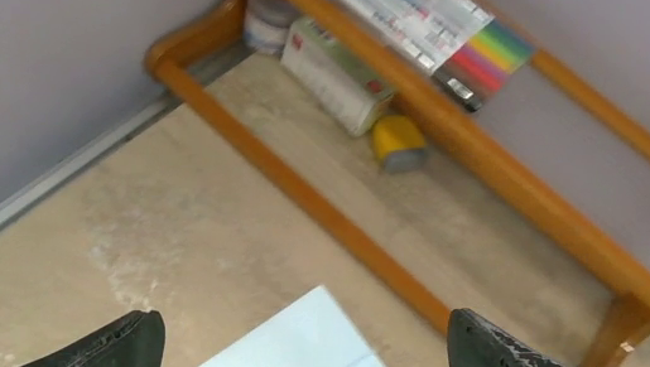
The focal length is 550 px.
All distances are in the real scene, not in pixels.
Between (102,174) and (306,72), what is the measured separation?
0.208 metres

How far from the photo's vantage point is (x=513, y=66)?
1.377 feet

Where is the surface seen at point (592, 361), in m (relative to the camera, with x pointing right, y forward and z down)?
(0.241, 0.471, 0.160)

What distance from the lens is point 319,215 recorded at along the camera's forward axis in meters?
0.471

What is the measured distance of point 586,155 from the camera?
1.557 ft

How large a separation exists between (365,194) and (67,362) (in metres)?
0.420

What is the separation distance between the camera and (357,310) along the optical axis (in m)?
0.447

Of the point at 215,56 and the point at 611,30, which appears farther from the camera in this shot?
the point at 215,56

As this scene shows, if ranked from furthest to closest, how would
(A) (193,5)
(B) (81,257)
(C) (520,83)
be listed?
(A) (193,5), (C) (520,83), (B) (81,257)

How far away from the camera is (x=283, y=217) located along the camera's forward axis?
0.472 m

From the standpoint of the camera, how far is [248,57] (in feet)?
1.826

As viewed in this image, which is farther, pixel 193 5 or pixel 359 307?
pixel 193 5

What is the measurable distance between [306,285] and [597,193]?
277 millimetres

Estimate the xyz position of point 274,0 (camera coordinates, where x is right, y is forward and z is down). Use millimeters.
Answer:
(-47, 519, -168)

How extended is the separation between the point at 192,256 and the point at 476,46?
273 mm

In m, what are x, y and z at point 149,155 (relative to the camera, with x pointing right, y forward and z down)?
(-0.148, 0.463, -0.023)

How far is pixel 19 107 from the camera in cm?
39.8

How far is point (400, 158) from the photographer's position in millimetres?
513

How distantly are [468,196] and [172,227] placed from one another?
29.0cm

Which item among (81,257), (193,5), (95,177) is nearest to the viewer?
(81,257)

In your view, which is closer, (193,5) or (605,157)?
(605,157)

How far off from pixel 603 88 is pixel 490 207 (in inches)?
6.17

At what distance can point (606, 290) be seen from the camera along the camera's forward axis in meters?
0.537
